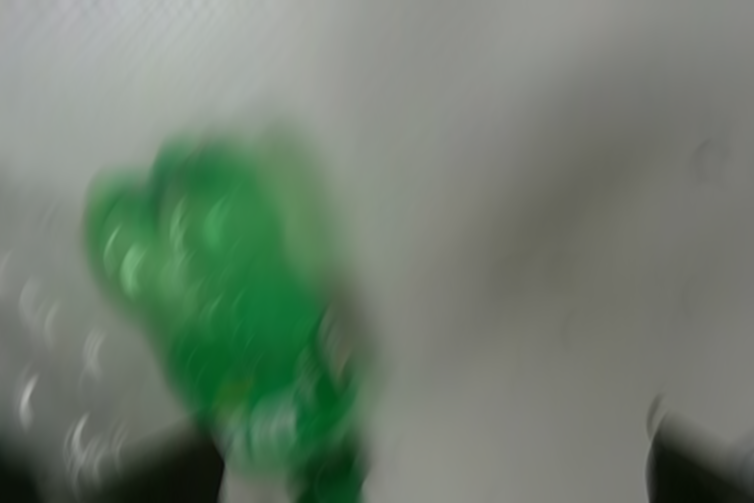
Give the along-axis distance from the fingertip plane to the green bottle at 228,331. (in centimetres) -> 7.4 cm
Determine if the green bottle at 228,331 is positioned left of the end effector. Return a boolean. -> True
